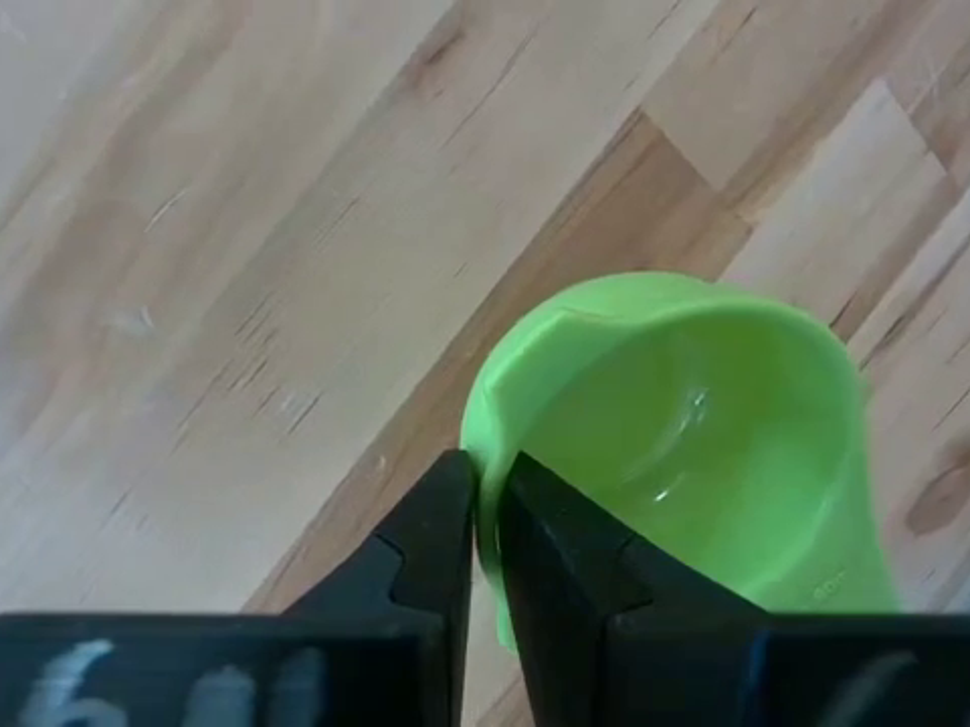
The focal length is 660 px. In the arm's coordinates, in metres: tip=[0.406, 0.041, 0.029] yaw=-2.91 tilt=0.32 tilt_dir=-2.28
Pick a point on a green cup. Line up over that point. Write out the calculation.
Green cup: at (665, 384)
Spot straight below the gripper: (432, 427)
Offset right in the picture ≈ 0.036 m
Offset up in the picture ≈ 0.014 m
Picture right, in the arm's axes = (cos(yaw), sin(yaw)) = (cos(-2.91), sin(-2.91)) = (-0.973, -0.230)
Picture up, in the arm's axes = (-sin(yaw), cos(yaw)) = (0.230, -0.973)
Move = offset right × picture right + offset up × picture up = 0.036 × (-0.973, -0.230) + 0.014 × (0.230, -0.973) = (-0.032, -0.022) m
New position = tip + move = (0.406, 0.041) + (-0.032, -0.022) = (0.374, 0.019) m
Distance to move = √((-0.032)² + (-0.022)²) = 0.039 m
Lined up before moving (within 0.02 m)? 0.039 ≥ 0.02, so no
